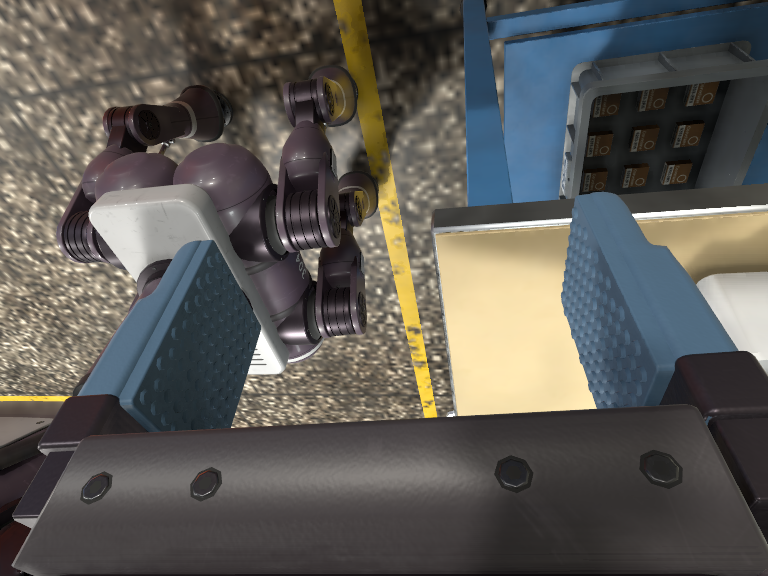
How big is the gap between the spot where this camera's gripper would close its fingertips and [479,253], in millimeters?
258

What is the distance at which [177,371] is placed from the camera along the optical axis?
0.104 metres

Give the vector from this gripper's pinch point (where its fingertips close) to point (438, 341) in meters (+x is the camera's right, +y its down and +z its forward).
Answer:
(0.205, 0.209, 1.597)

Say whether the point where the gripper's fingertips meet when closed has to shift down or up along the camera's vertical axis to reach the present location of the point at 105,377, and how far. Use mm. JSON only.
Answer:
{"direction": "down", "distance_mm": 23}

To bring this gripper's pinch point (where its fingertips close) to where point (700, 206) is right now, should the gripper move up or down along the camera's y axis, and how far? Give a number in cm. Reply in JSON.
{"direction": "up", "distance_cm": 5.5}

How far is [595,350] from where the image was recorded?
0.350ft

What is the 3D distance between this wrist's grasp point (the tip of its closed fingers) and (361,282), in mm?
797

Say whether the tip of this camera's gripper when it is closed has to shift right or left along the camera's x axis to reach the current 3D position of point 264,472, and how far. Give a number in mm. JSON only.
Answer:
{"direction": "left", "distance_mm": 20}

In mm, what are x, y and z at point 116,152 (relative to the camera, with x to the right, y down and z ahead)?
(-501, -254, 850)

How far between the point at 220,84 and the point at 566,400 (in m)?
1.068

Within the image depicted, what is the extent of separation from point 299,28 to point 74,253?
663mm

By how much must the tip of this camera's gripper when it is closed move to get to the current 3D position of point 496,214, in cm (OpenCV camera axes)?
(8.8, -5.5, 23.7)

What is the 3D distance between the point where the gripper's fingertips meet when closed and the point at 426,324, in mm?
1549

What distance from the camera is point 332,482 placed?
2.45 inches

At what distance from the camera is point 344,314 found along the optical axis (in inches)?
33.83

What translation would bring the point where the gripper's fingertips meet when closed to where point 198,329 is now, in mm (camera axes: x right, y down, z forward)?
(-50, 15, -17)

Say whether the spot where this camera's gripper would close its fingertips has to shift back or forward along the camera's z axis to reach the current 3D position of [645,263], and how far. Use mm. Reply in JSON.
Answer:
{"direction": "back", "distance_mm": 42}

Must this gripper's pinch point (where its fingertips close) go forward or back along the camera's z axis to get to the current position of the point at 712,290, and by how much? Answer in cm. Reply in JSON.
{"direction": "forward", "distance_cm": 21.0}

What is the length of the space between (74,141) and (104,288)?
0.644 meters

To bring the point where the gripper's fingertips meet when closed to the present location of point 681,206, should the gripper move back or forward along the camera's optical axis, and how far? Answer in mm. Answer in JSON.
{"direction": "forward", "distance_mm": 205}
